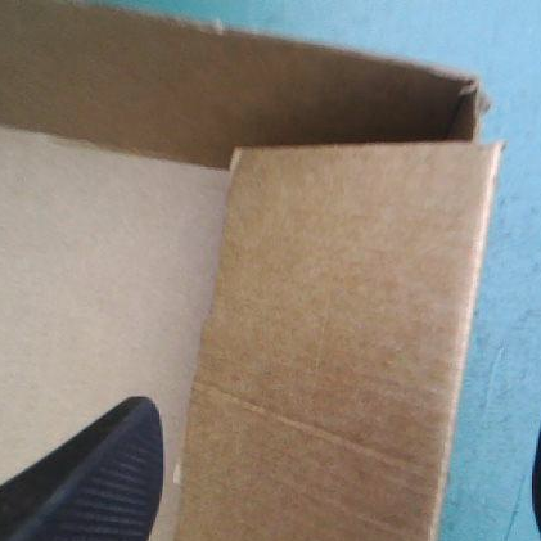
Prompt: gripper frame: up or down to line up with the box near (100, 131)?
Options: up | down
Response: up

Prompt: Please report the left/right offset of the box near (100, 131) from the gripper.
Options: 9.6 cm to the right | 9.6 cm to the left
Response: 9.6 cm to the left

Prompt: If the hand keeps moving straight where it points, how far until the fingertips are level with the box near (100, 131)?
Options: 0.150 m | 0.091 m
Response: 0.150 m

